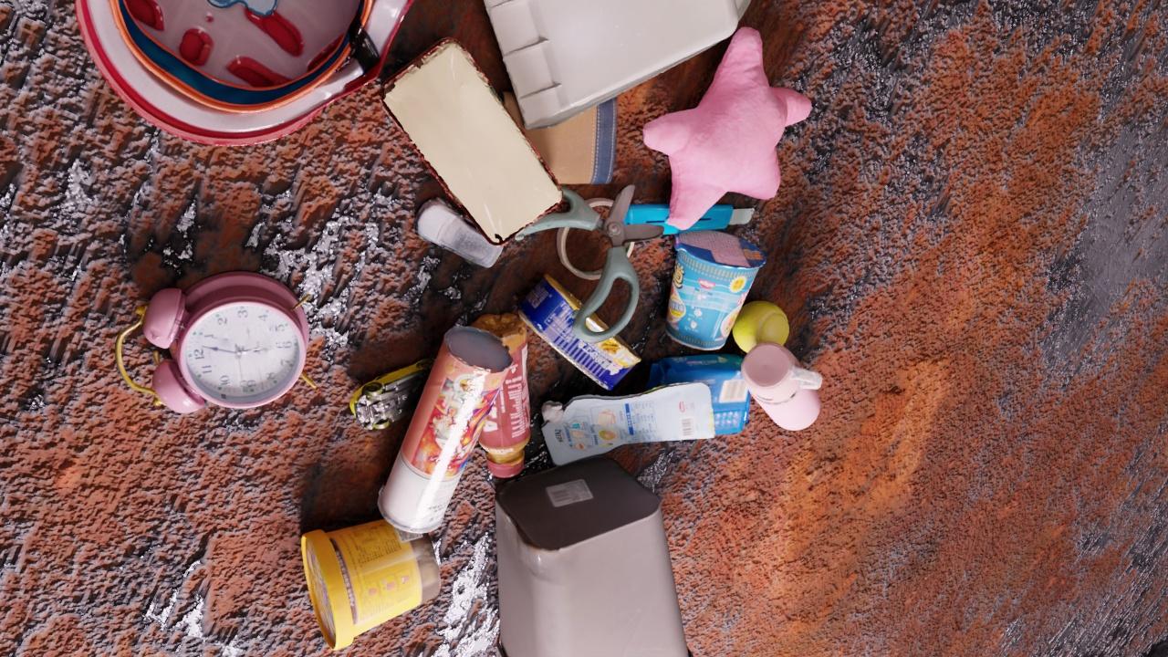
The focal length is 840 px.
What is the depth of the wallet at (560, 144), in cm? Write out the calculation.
Edges: (504, 105), (617, 106)
Actual size ≈ 10.7 cm
Size in the image = √((617 - 504)² + (106 - 105)²) = 113 px
Distance from the camera = focal length × actual size / size in the image = 840 × 10.7 / 113 = 79.5 cm
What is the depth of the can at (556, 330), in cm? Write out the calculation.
Edges: (530, 290), (623, 377)
Actual size ≈ 13.3 cm
Size in the image = √((623 - 530)² + (377 - 290)²) = 127 px
Distance from the camera = focal length × actual size / size in the image = 840 × 13.3 / 127 = 88.0 cm
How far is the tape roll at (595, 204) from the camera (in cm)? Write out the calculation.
Edges: (556, 245), (613, 201)
Actual size ≈ 7.5 cm
Size in the image = √((613 - 556)² + (245 - 201)²) = 72 px
Distance from the camera = focal length × actual size / size in the image = 840 × 7.5 / 72 = 87.5 cm
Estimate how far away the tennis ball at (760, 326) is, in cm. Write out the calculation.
Edges: (732, 327), (789, 327)
Actual size ≈ 6.7 cm
Size in the image = 789 - 732 = 57 px
Distance from the camera = focal length × actual size / size in the image = 840 × 6.7 / 57 = 98.7 cm
